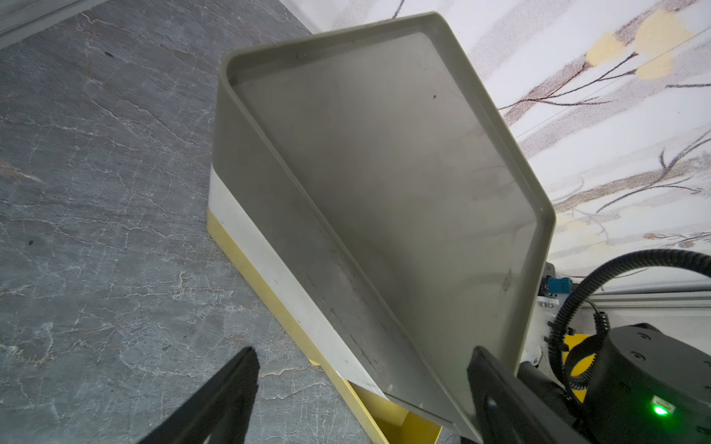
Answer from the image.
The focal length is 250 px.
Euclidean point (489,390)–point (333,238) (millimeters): 70
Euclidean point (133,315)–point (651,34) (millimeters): 667
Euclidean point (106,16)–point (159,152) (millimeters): 148
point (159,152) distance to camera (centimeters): 25.5
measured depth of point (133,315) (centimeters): 21.4
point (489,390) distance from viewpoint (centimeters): 7.9
